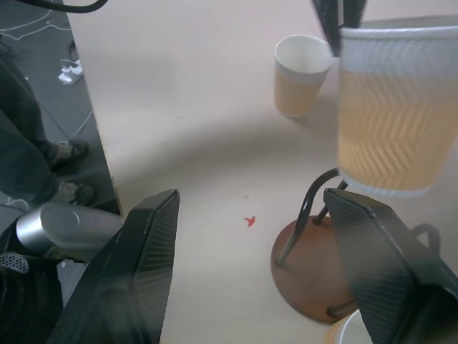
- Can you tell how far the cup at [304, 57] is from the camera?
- approx. 350 millimetres
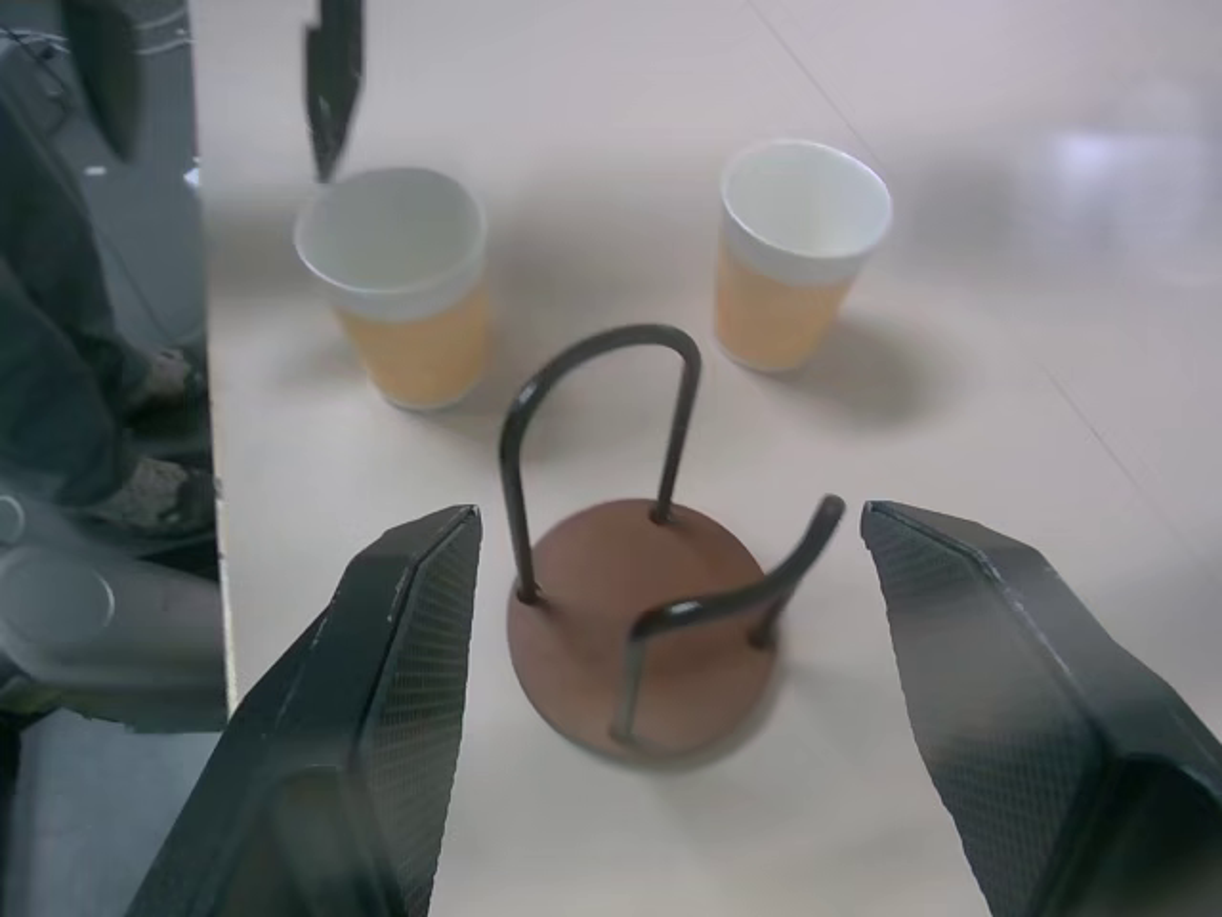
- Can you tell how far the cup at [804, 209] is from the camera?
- approx. 320 millimetres
